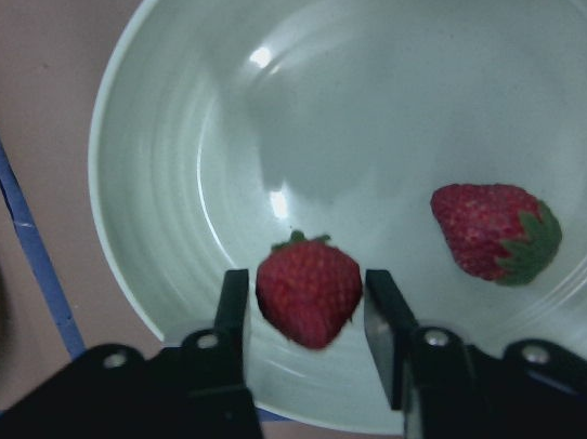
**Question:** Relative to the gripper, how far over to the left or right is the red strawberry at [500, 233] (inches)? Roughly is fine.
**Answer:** Roughly 2in to the right for the red strawberry at [500, 233].

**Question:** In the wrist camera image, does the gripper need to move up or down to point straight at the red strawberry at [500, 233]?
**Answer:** Go up to aim at the red strawberry at [500, 233].

